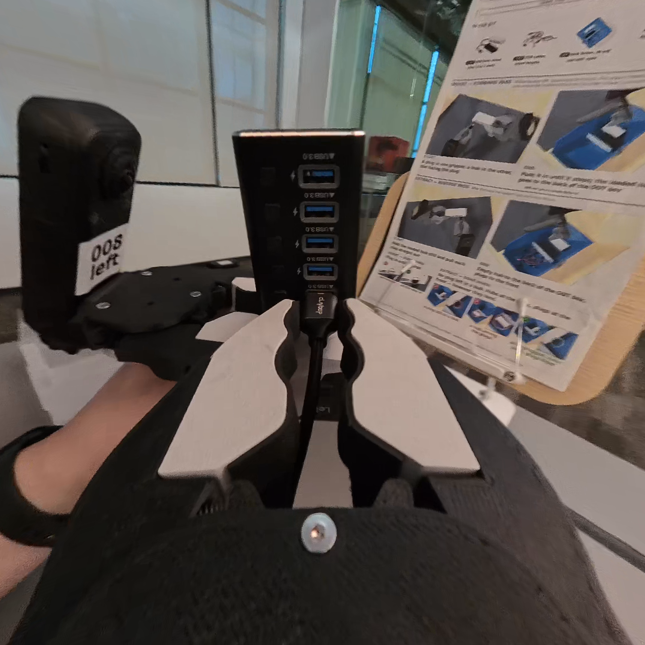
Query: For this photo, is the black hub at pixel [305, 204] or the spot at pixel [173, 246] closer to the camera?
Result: Pretty sure it's the black hub at pixel [305, 204].
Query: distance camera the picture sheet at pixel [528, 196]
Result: Somewhere near 14.1 inches.
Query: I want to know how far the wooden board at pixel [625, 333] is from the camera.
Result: Roughly 12.0 inches.
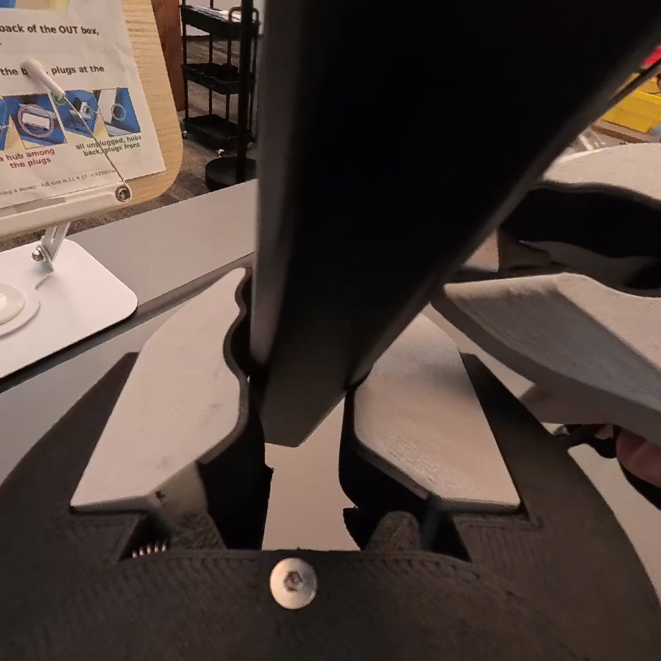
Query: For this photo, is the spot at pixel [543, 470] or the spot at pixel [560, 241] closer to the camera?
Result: Pretty sure it's the spot at pixel [543, 470].
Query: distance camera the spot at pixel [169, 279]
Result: Somewhere near 17.2 inches.
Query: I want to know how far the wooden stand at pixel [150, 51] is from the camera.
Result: Roughly 11.4 inches.
